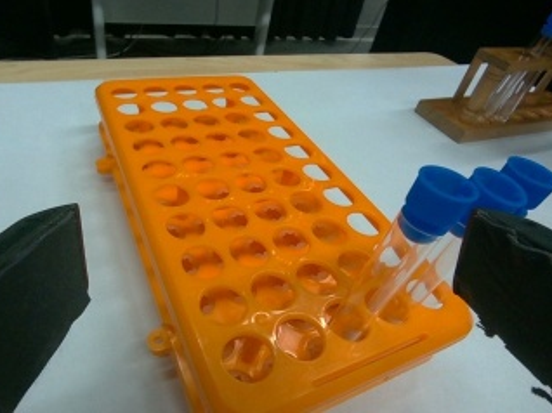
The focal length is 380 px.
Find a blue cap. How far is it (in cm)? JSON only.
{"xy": [441, 193], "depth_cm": 10.0}
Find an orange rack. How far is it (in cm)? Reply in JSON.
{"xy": [256, 224], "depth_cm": 18.4}
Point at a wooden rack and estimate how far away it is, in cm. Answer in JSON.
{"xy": [547, 113], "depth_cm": 44.9}
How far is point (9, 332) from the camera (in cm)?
6.1
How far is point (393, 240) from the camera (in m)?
0.121
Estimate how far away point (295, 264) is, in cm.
16.9
